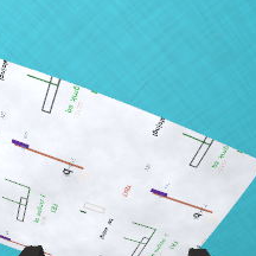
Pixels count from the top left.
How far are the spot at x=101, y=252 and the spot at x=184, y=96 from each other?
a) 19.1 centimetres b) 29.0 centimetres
a) 19.1 centimetres
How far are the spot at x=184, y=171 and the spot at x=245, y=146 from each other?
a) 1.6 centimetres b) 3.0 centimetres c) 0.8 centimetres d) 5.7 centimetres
d) 5.7 centimetres
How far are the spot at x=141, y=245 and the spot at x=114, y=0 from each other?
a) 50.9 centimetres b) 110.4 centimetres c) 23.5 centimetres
c) 23.5 centimetres
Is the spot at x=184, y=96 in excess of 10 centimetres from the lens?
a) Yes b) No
a) Yes
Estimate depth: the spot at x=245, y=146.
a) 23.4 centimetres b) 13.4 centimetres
a) 23.4 centimetres
